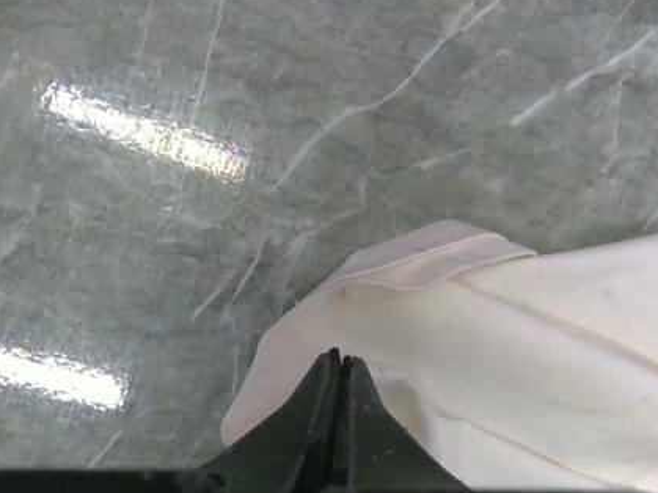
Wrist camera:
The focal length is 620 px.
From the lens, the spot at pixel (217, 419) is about 0.234 m away.
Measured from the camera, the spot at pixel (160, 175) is 0.227 m away.
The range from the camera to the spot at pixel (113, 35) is 0.222 m.
